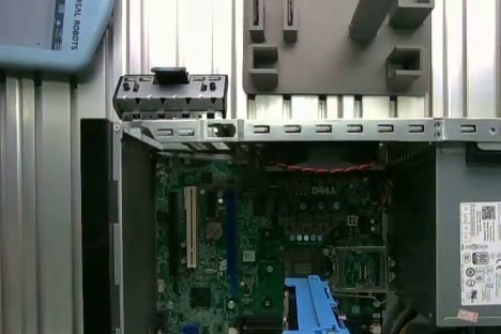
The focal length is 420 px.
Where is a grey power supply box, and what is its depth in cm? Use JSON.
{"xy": [484, 249], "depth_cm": 31.7}
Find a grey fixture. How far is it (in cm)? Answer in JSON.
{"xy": [334, 24], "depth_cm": 46.4}
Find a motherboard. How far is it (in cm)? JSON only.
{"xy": [271, 259], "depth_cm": 45.6}
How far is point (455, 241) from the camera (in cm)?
31.7
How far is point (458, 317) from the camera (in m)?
0.317
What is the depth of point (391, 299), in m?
0.466
